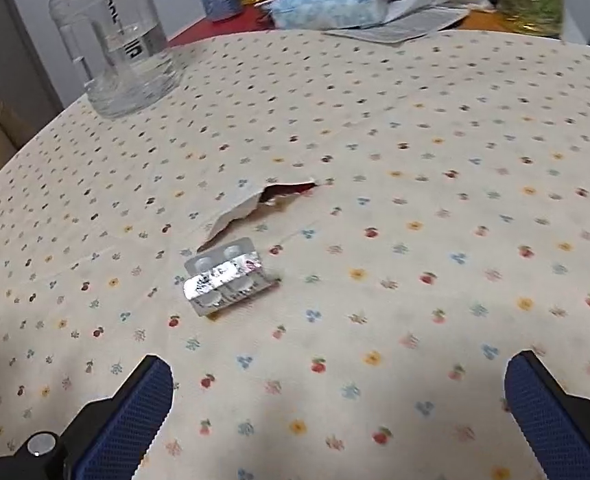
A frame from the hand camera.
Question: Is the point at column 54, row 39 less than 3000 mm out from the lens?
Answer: Yes.

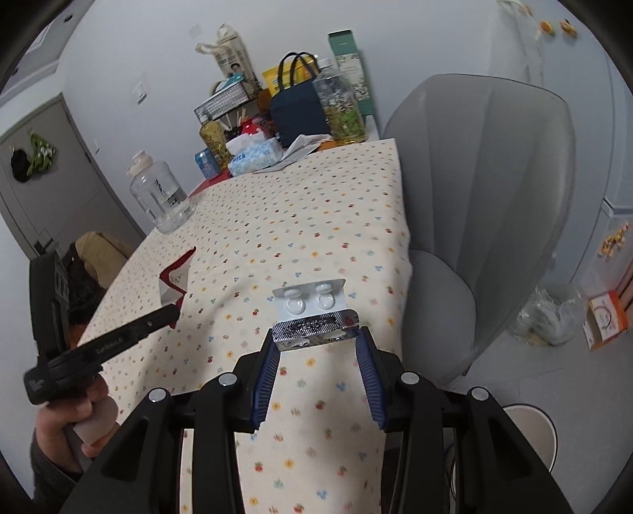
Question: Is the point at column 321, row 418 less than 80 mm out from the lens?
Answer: No.

